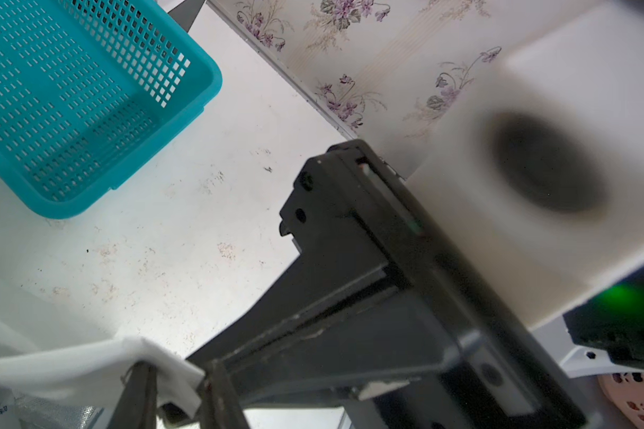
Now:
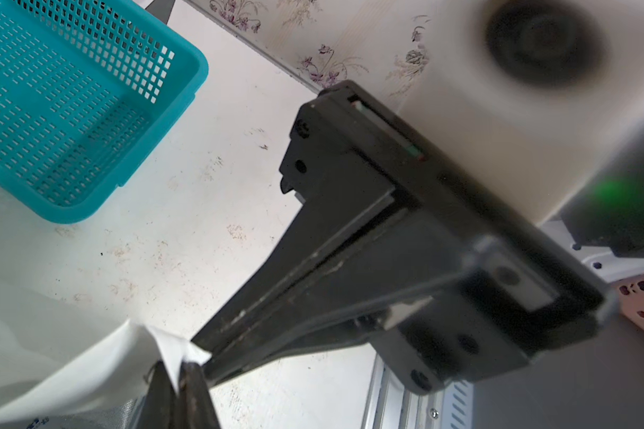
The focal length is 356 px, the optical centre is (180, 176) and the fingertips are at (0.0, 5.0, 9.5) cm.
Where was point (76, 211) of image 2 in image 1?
[65, 208]
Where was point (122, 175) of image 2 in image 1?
[117, 178]
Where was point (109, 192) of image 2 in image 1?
[101, 194]
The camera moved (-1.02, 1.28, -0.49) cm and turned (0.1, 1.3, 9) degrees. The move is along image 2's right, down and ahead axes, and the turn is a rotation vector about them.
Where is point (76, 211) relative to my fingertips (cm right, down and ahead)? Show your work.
Same point in image 1: (65, 208)
Lens distortion: small
Corrected for the turn = (65, 208) rotated by (-0.1, -1.3, -9) degrees = (63, 227)
Disparity in y = 227 - 211 = 16 px
Pixels from centre = 227 - 176 = 51 px
Depth = (focal length · move down - pixels from centre · move ahead) / disparity = (356 · 1.28 - 51 · (-0.49)) / 16 = (455.68 - (-24.99)) / 16 = 480.67 / 16 = 30.0 cm
Right of the camera ≈ -8.8 cm
Down from the camera ≈ 2.8 cm
Offset = (right, down, depth) - fingertips = (-8.8, 2.8, 30.0) - (0.0, 5.0, 9.5) = (-8.8, -2.2, 20.5) cm
If I closed now, would that point be between the fingertips? no
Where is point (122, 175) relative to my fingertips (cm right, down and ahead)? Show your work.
Same point in image 1: (117, 178)
Lens distortion: small
Corrected for the turn = (117, 178) rotated by (-0.1, -1.3, -9) degrees = (110, 189)
Disparity in y = 189 - 175 = 14 px
Pixels from centre = 189 - 176 = 13 px
Depth = (focal length · move down - pixels from centre · move ahead) / disparity = (356 · 1.28 - 13 · (-0.49)) / 14 = (455.68 - (-6.37)) / 14 = 462.05 / 14 = 33.0 cm
Right of the camera = (x - centre x) · depth / focal length = (122 - 180) · 33.0 / 356 = -5.4 cm
Down from the camera = (y - centre y) · depth / focal length = (175 - 176) · 33.0 / 356 = -0.1 cm
Offset = (right, down, depth) - fingertips = (-5.4, -0.1, 33.0) - (0.0, 5.0, 9.5) = (-5.4, -5.1, 23.5) cm
If I closed now, would that point be between the fingertips? no
